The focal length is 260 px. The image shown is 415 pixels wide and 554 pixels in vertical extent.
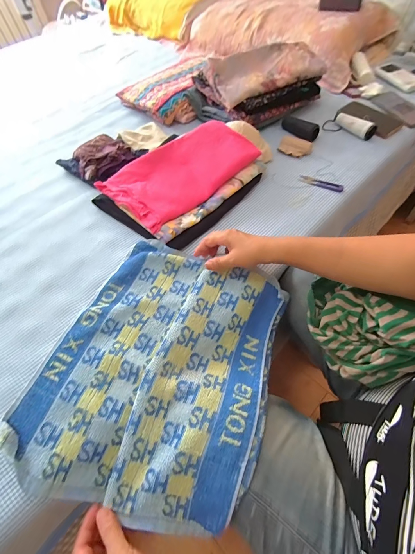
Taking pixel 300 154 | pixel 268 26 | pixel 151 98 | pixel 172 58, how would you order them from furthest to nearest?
pixel 172 58 → pixel 268 26 → pixel 151 98 → pixel 300 154

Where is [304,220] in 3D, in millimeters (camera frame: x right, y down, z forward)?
(221, -129, 600)

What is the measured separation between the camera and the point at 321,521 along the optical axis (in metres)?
0.308

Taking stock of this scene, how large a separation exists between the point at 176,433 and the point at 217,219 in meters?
0.403

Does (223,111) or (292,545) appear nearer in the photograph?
(292,545)

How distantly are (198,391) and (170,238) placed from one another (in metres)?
0.279

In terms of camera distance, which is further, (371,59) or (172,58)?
(172,58)

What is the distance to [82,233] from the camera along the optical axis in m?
0.560

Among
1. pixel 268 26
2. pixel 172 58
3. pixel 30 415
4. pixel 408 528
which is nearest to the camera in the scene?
pixel 408 528

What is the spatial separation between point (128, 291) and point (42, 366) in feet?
0.567

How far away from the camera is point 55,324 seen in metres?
0.452

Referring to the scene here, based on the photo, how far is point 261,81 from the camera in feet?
2.236

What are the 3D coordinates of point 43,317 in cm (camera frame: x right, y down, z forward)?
(-28.4, 7.0, 45.8)

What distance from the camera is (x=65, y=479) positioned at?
0.336 metres

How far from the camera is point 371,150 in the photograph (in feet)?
2.223

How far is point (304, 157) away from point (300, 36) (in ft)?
1.606

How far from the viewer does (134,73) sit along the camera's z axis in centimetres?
115.1

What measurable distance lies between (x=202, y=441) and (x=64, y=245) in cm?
44.7

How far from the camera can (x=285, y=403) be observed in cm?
43.3

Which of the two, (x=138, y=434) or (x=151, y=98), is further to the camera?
(x=151, y=98)

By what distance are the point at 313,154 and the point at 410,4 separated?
0.736 metres

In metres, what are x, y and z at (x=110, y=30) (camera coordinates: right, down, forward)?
(-0.464, -1.180, 1.267)

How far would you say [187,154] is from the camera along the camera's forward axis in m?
0.607
